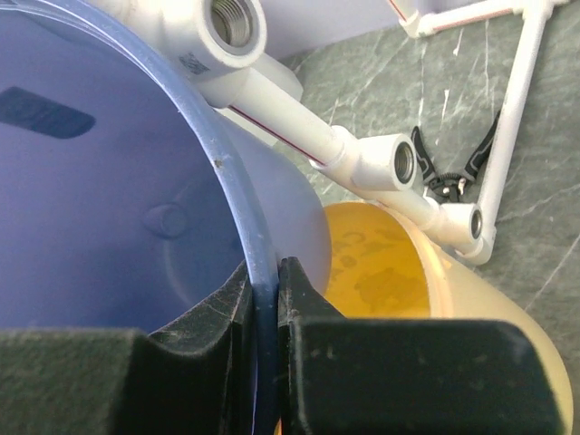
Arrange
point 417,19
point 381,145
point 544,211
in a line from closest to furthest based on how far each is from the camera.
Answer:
point 381,145
point 544,211
point 417,19

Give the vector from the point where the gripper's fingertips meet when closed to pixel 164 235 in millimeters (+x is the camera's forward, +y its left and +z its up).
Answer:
(124, 81, 6)

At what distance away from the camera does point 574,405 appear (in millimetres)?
385

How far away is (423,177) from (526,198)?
5.57 inches

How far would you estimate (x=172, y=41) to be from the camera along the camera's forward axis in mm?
157

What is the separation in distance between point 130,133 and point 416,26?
0.582m

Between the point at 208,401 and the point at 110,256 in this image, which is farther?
the point at 110,256

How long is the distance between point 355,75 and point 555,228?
1.478 feet

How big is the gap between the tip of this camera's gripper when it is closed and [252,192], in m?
0.043

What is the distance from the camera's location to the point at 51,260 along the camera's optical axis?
0.258m

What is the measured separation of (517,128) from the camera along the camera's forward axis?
0.494 meters

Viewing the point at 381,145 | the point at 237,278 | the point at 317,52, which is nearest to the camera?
the point at 237,278

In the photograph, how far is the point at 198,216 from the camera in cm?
26.6

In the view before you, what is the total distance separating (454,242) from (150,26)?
0.314 m

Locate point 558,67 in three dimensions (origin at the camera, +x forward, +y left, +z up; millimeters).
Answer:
(500, -345, 193)

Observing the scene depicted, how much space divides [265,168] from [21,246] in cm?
19.3

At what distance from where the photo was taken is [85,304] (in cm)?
27.0

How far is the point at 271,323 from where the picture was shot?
11.4 centimetres

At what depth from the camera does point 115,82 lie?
198 mm

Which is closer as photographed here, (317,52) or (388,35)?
(388,35)

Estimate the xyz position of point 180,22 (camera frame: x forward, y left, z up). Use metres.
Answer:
(0.151, 0.042, 0.075)

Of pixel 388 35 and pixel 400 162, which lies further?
pixel 388 35

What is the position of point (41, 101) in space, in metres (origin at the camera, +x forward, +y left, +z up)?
(0.207, 0.133, 0.062)

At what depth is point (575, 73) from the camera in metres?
0.484

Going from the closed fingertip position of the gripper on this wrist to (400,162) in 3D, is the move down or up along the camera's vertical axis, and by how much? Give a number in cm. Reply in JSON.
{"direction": "up", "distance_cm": 5.4}

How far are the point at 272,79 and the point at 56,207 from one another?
0.607 m

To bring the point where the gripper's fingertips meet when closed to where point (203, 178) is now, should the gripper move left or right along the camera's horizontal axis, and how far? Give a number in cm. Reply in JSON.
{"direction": "left", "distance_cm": 5.0}
